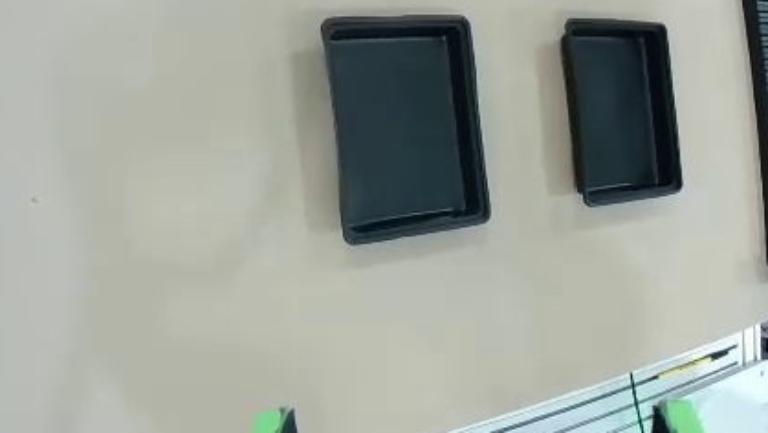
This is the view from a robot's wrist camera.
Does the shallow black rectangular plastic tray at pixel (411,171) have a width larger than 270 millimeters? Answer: no
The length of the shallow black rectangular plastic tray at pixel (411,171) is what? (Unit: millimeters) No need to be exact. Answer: 190 millimeters
